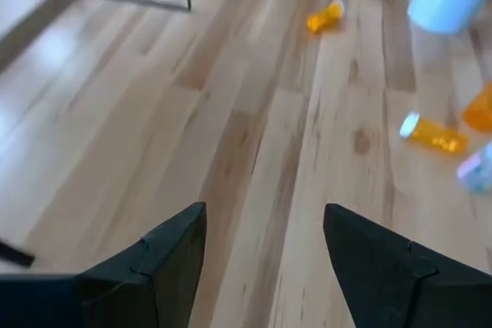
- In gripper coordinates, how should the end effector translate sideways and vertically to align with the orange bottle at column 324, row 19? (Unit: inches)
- right 4.3 in, up 4.4 in
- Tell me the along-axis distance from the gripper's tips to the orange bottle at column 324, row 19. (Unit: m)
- 0.394 m
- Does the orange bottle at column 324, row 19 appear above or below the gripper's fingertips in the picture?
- above
